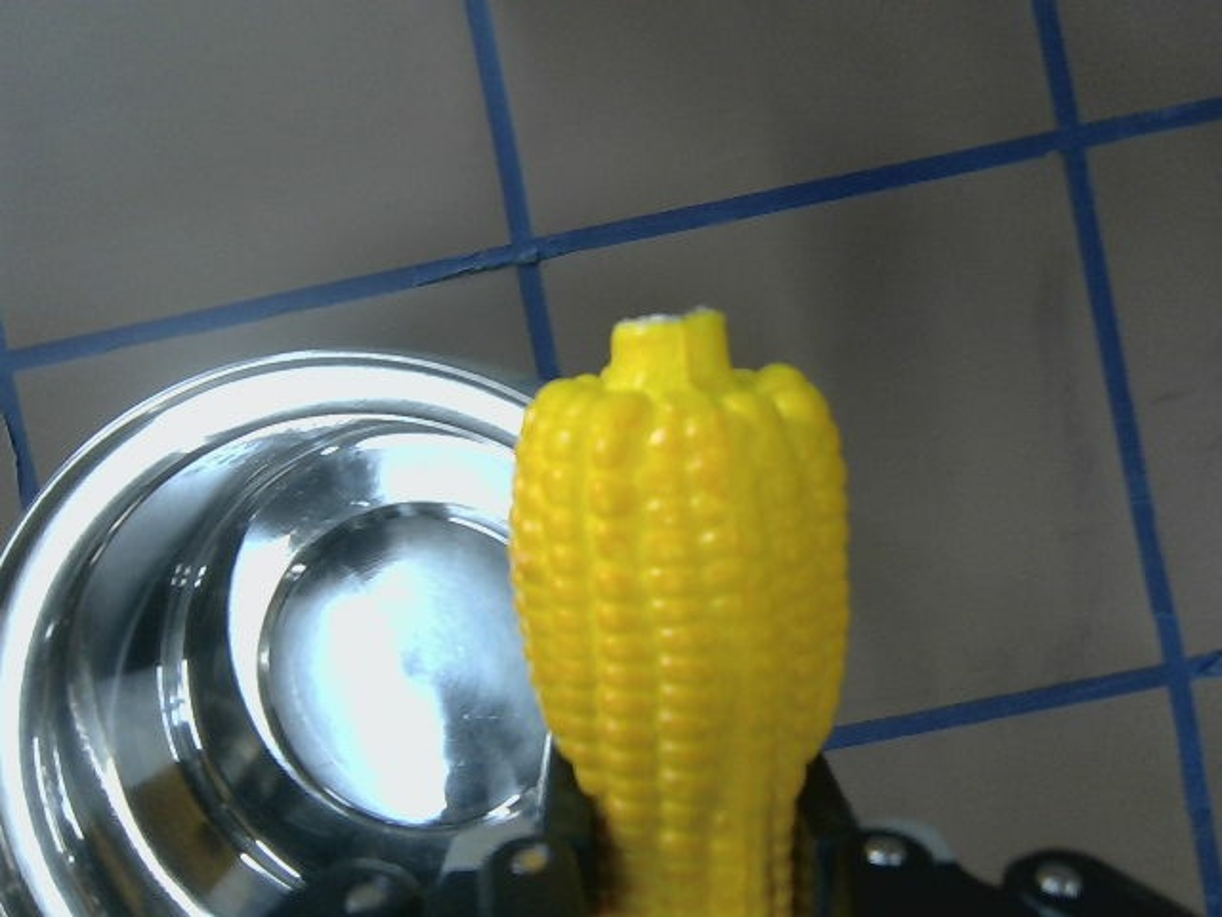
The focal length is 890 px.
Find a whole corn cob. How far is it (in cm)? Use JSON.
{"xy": [680, 526], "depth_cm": 11.5}
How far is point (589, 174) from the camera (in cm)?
38.8
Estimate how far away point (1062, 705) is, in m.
0.39
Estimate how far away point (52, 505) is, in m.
0.27
